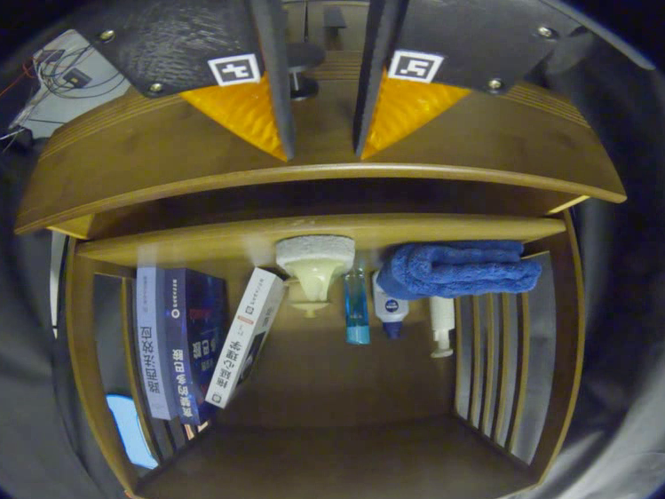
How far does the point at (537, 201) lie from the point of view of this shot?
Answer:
25.4 cm
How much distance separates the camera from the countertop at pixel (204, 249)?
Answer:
27.6 cm
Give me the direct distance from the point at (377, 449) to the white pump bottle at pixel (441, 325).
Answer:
29.1 cm
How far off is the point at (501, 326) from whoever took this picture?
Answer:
37.4 cm
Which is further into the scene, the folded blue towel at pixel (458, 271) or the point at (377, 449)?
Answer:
the point at (377, 449)
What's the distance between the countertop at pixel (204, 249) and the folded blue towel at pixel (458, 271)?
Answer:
26.1 cm
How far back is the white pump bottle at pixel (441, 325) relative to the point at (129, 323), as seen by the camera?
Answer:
17.0 cm
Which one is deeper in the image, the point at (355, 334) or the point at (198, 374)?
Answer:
the point at (355, 334)
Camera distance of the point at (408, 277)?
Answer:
29.3 cm
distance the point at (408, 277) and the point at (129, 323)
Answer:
36.8 cm
